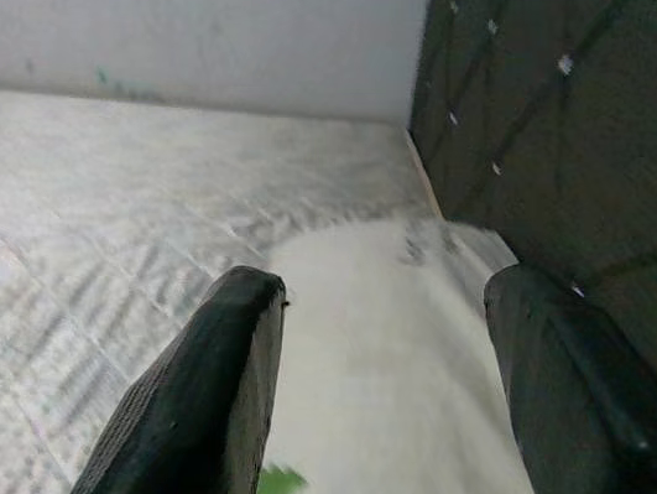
What is the depth separation between the spot at pixel x=400, y=490 and the spot at pixel x=4, y=489, the farther of the two?
151 mm behind.

How far does the camera sit from the spot at pixel x=578, y=383?
Its depth is about 66 mm.

what is the distance from camera to the spot at pixel x=3, y=279 minus the distance to the spot at pixel x=401, y=238
Around 145 mm deeper.

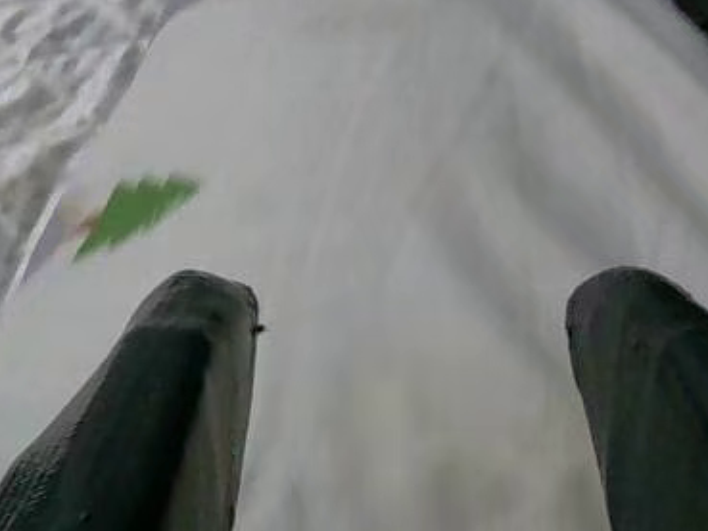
What is the depth separation between the spot at pixel x=666, y=393 and the spot at pixel x=578, y=359, the farther of the two?
31 mm behind.

How far does the camera sit from the spot at pixel x=110, y=487?
Its depth is about 61 mm.

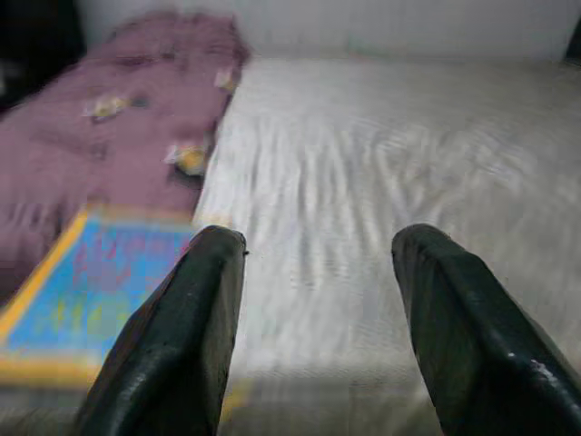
What is the depth separation between the spot at pixel x=17, y=325 and the spot at pixel x=221, y=165, the farther of the two?
314 mm behind.

How far does the camera sit from the spot at pixel x=461, y=251?
Its depth is about 79 mm.

